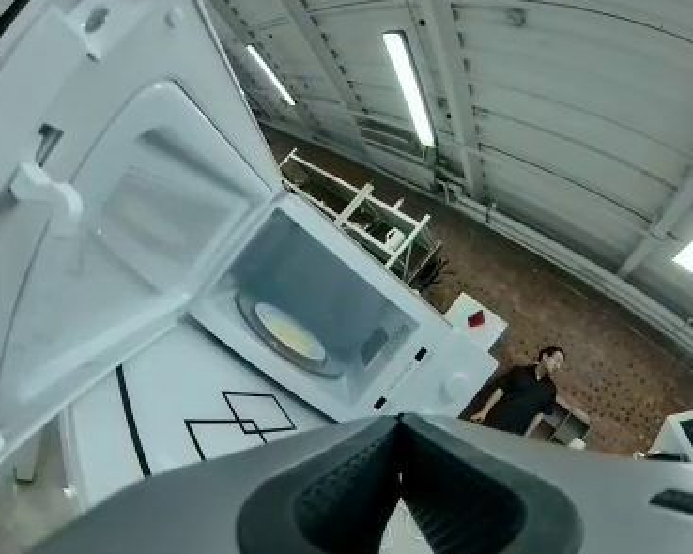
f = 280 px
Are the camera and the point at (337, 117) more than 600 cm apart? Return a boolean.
False
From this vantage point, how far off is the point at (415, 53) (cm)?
It's 218 cm away.
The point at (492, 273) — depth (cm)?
The point at (492, 273) sits about 302 cm away.
